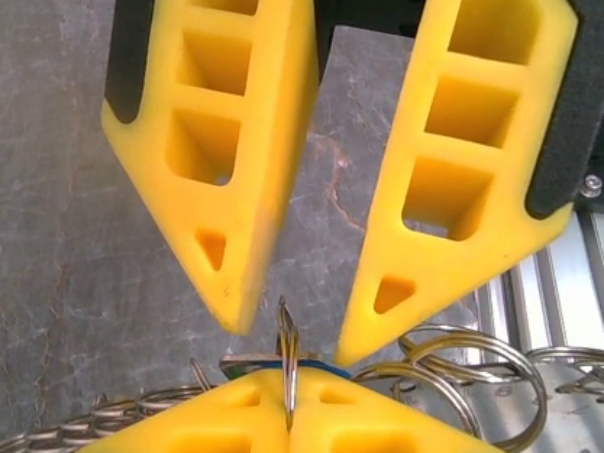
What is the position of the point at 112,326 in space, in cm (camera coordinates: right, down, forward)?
(-9.6, 5.0, 28.8)

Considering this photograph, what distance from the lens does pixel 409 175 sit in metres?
0.078

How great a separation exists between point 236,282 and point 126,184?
0.269 meters

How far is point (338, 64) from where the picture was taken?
15.59 inches

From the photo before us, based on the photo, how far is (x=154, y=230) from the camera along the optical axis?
0.317 metres

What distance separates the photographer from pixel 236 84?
0.088m

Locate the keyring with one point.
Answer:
[290, 366]

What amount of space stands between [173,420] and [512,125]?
59mm

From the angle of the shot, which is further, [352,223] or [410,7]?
[352,223]

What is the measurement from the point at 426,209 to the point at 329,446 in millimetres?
39

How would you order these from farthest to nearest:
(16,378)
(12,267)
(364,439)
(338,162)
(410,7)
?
(338,162) → (12,267) → (16,378) → (410,7) → (364,439)

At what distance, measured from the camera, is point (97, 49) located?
39.2cm

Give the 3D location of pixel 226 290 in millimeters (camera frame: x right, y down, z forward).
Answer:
(-11, 9, 84)

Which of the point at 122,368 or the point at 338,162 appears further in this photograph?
the point at 338,162

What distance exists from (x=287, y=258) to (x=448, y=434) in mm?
243

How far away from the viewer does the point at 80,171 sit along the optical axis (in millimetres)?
336

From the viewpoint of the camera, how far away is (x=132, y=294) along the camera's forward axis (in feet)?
0.975

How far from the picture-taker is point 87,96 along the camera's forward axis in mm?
369
